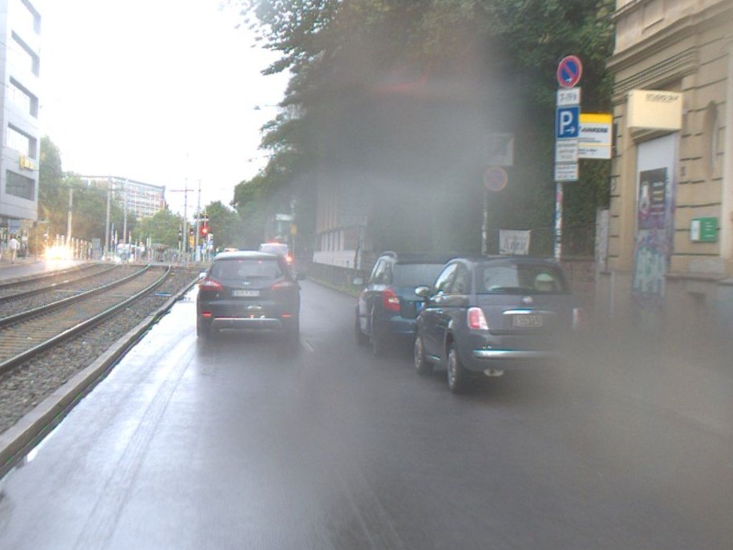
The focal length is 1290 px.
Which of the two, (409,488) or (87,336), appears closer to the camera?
(409,488)

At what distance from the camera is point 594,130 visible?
21.9m

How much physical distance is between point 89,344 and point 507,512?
478 inches

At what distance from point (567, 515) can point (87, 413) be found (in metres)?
5.64

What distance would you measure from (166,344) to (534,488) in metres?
12.3

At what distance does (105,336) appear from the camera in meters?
21.2

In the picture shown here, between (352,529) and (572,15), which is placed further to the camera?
(572,15)

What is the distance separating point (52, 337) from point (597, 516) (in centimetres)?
1495

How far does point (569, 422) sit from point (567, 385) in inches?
125

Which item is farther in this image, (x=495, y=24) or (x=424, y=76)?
(x=424, y=76)

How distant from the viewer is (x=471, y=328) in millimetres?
14348

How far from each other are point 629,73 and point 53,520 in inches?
633

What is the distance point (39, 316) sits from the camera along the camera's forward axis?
26220 mm

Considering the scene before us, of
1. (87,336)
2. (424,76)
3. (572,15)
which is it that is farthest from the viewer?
(424,76)

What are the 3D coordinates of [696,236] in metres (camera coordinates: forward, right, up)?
(18.38, 4.57, 0.51)

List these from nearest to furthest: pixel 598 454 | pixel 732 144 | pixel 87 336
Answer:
1. pixel 598 454
2. pixel 732 144
3. pixel 87 336

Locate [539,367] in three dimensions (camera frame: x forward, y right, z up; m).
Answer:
(14.95, 1.97, -1.00)

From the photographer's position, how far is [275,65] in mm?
35117

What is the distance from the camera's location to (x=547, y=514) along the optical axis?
25.9 ft

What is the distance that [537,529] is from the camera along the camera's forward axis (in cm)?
744

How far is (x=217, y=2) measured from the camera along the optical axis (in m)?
30.7

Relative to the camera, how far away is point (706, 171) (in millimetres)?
18194

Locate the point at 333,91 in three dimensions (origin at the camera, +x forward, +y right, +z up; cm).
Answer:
(3450, -88, 467)
